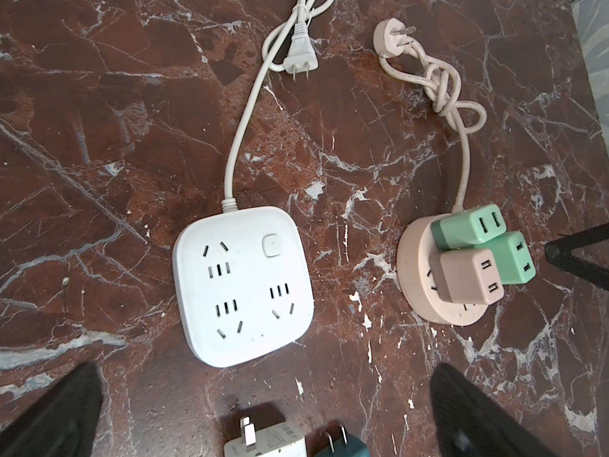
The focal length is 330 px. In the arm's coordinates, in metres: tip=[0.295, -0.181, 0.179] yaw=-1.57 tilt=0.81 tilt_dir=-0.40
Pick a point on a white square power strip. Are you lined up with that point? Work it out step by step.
White square power strip: pixel (240, 266)
Spot straight below the gripper: (181, 331)
Gap right in the image: about 0.037 m
Gap up in the image: about 0.041 m
Image right, in the arm's axes = (cos(yaw), sin(yaw)) = (cos(-1.57), sin(-1.57)) = (0.001, -1.000)
Image up, in the arm's axes = (-sin(yaw), cos(yaw)) = (1.000, 0.001)
Move = gap right * image right + gap up * image up = 0.037 * (0.001, -1.000) + 0.041 * (1.000, 0.001) = (0.041, -0.037) m
Goal = tip + move = (0.295, -0.181) + (0.041, -0.037) = (0.336, -0.218) m
Length of the move = sqrt(0.041^2 + (-0.037)^2) = 0.055 m
Lined up (within 0.02 m)? 0.055 >= 0.02, so no
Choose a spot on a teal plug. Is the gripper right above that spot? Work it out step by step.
Teal plug: pixel (510, 250)
Spot straight below the gripper: (181, 331)
Gap right in the image: about 0.269 m
Gap up in the image: about 0.057 m
Image right, in the arm's axes = (cos(yaw), sin(yaw)) = (cos(-1.57), sin(-1.57)) = (0.001, -1.000)
Image up, in the arm's axes = (-sin(yaw), cos(yaw)) = (1.000, 0.001)
Move = gap right * image right + gap up * image up = 0.269 * (0.001, -1.000) + 0.057 * (1.000, 0.001) = (0.057, -0.269) m
Goal = tip + move = (0.295, -0.181) + (0.057, -0.269) = (0.352, -0.450) m
Length of the move = sqrt(0.057^2 + (-0.269)^2) = 0.275 m
Lined up (within 0.02 m)? 0.275 >= 0.02, so no
